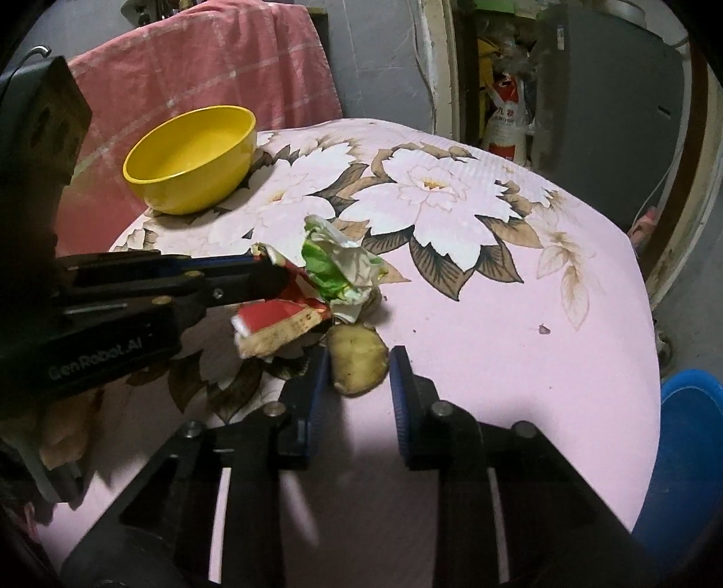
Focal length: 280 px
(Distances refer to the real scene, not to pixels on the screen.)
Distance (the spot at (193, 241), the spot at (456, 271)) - 19.6 centimeters
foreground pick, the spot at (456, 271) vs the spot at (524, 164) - The spot at (456, 271)
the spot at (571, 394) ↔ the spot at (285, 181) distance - 24.6 centimeters
